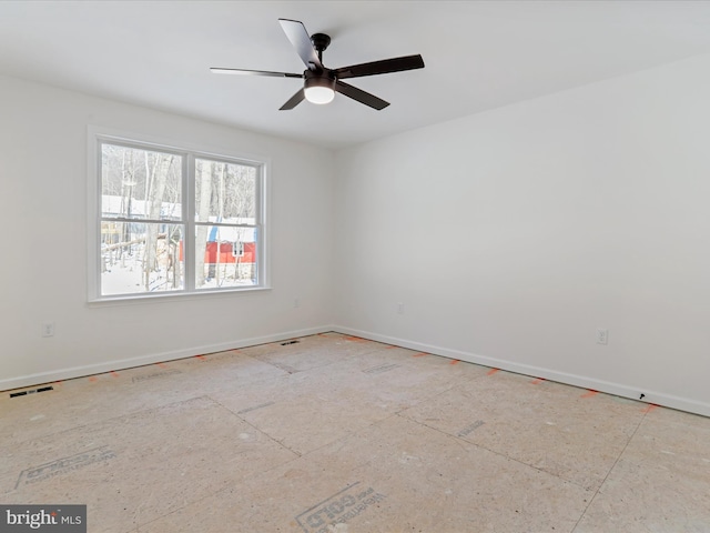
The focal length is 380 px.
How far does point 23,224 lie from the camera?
10.7 ft

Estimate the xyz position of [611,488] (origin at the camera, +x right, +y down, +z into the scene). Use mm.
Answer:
(1296, 1117, 1930)

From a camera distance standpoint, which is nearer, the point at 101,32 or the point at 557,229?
the point at 101,32

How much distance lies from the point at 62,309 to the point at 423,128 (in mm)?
4117

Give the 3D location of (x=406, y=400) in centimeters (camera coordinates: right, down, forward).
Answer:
(41, 107, 306)

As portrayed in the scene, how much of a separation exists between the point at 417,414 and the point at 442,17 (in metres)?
2.66

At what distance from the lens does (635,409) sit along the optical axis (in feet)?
9.56

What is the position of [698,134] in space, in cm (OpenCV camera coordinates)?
(254, -97, 282)

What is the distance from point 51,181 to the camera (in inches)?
133

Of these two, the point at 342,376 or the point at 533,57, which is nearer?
the point at 533,57

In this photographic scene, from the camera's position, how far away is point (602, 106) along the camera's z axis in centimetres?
323

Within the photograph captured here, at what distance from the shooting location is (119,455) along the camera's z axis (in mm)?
2188

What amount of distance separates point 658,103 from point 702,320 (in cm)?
168

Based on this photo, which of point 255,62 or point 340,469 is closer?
point 340,469

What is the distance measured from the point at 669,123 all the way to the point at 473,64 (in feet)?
5.15

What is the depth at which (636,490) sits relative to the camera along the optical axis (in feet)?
6.29

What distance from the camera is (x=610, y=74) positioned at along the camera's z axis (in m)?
3.11

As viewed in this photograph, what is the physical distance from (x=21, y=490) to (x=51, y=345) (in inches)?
76.7

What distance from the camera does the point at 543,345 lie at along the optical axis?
11.9 ft

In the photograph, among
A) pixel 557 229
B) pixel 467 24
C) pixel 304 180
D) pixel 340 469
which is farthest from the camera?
pixel 304 180

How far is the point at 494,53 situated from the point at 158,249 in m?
3.67

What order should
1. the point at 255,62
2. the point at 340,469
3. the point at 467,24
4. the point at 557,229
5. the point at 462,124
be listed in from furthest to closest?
the point at 462,124 > the point at 557,229 > the point at 255,62 > the point at 467,24 > the point at 340,469

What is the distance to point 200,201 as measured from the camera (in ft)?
14.5
